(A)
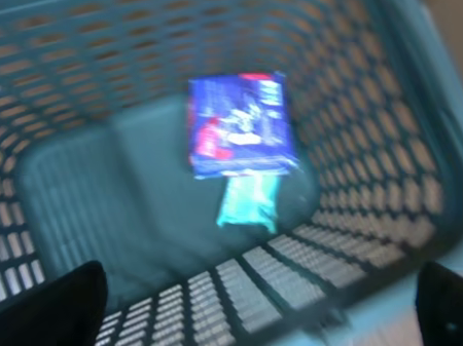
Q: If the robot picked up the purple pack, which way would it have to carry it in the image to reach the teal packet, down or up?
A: down
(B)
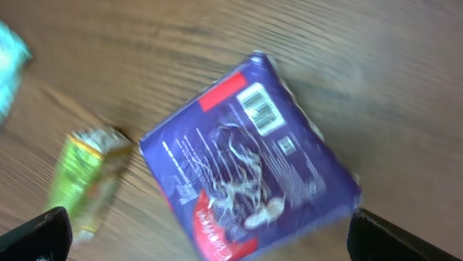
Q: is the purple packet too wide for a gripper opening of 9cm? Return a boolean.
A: true
